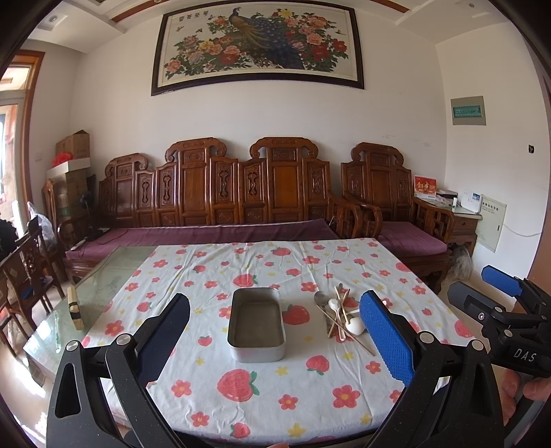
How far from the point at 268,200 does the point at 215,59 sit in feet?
4.194

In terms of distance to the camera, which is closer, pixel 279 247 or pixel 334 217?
pixel 279 247

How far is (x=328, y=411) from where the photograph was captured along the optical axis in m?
0.272

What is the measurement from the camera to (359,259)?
31.72 inches

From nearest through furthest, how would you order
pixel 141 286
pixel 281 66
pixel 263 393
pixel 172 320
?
pixel 172 320 < pixel 263 393 < pixel 141 286 < pixel 281 66

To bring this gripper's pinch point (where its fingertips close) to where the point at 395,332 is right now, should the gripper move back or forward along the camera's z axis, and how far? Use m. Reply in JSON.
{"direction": "back", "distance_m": 0.057}

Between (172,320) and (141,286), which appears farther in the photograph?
(141,286)

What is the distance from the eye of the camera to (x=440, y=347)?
0.182 feet

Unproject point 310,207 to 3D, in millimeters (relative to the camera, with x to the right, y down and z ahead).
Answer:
(265, -201, 1586)

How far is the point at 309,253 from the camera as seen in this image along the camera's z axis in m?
0.864

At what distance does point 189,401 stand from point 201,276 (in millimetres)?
461

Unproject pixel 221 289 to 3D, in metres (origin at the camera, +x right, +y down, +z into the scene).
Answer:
(-0.167, 0.173, 0.635)

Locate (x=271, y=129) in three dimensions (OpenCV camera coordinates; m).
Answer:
(-0.028, -0.807, 1.488)

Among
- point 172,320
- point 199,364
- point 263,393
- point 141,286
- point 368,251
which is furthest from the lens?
point 368,251

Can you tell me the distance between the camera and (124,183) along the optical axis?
1.486 meters

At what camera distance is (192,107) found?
4.536 ft

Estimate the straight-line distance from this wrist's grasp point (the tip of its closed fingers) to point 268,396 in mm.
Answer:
323

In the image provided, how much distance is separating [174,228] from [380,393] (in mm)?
1584

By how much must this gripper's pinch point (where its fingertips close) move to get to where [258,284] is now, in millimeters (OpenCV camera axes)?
(-54, 125, 536)

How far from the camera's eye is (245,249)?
90.6 centimetres

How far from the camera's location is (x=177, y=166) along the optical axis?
4.902 feet

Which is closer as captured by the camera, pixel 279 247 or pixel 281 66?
pixel 279 247

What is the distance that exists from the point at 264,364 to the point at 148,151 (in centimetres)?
180.5

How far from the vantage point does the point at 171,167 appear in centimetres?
149.5

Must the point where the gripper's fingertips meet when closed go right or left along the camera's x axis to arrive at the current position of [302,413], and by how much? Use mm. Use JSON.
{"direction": "right", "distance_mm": 49}

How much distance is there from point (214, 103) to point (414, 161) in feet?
5.974

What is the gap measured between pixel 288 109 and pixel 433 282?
5.639 ft
